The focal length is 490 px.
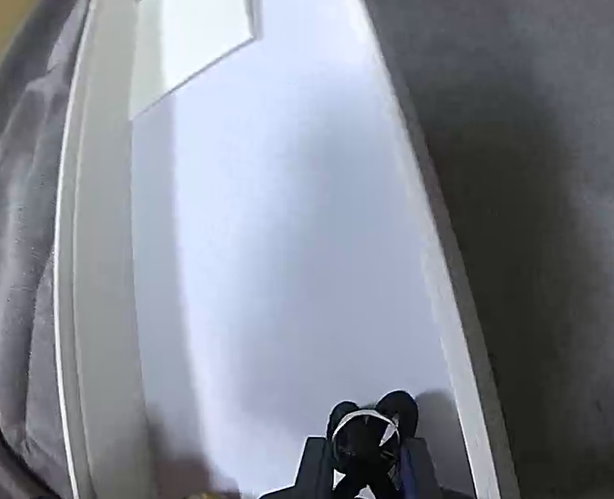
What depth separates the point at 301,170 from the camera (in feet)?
0.55

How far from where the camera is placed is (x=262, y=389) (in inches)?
5.93

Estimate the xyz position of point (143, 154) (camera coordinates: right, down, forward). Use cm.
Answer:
(-7.7, -4.6, 21.7)

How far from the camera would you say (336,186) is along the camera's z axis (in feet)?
0.52

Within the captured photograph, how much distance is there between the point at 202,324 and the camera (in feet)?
0.56

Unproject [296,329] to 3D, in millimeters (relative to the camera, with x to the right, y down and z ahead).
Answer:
(-3, 25, 150)

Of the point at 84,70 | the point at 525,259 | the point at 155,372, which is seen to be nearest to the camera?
the point at 525,259

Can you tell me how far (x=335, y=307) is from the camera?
0.476 feet

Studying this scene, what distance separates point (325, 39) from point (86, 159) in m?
0.11

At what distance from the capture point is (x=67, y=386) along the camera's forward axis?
6.21 inches

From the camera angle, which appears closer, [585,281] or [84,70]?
[585,281]

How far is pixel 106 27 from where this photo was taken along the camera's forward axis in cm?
23.4

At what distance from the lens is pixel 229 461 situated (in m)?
0.15

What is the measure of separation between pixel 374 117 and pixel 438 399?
0.300 feet

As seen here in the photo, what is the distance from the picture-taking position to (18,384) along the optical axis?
24.3cm

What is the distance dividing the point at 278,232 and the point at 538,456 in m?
0.11

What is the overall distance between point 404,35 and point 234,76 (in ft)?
0.24

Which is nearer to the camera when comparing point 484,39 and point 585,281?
point 585,281

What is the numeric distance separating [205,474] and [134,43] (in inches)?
8.84

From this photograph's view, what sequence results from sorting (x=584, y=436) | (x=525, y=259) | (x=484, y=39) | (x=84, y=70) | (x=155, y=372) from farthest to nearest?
(x=84, y=70) → (x=155, y=372) → (x=484, y=39) → (x=525, y=259) → (x=584, y=436)

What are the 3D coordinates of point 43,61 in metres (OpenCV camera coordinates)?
(-0.228, -0.168, 0.354)

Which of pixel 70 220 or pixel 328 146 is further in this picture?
pixel 70 220

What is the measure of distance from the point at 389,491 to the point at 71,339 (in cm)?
12.7
